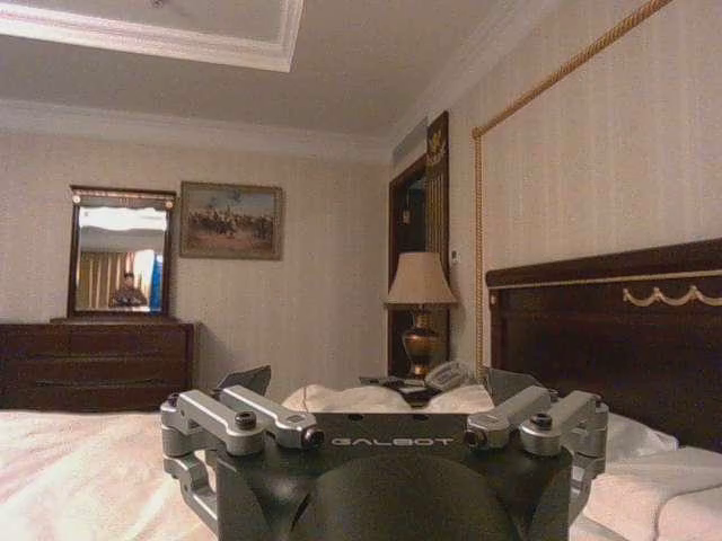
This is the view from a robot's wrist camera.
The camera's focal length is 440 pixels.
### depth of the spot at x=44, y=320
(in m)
Depth: 3.12m.

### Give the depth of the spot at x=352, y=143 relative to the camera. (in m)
Close to 3.78m.

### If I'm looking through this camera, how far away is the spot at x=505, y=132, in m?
Approximately 2.12m.

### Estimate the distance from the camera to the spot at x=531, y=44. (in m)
Approximately 1.94m.

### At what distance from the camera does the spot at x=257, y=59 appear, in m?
Looks like 2.66m.

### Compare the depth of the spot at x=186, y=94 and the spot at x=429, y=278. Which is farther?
The spot at x=186, y=94 is more distant.

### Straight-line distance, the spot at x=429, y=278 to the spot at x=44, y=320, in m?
My estimate is 2.73m.

